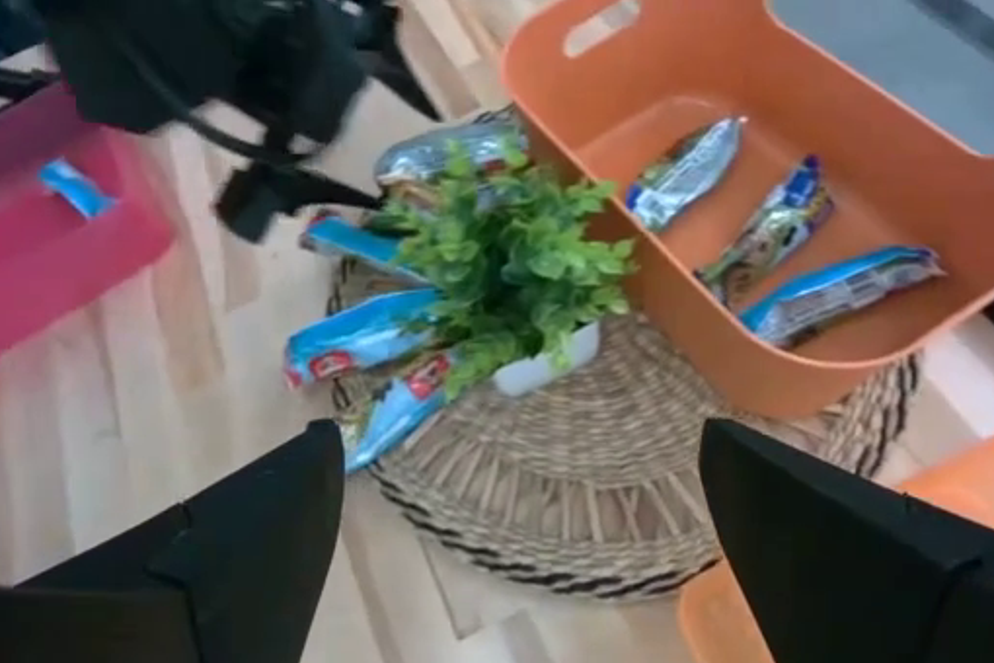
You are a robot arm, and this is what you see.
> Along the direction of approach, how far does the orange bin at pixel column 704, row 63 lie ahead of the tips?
About 38.6 centimetres along the axis.
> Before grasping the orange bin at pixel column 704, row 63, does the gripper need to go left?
No
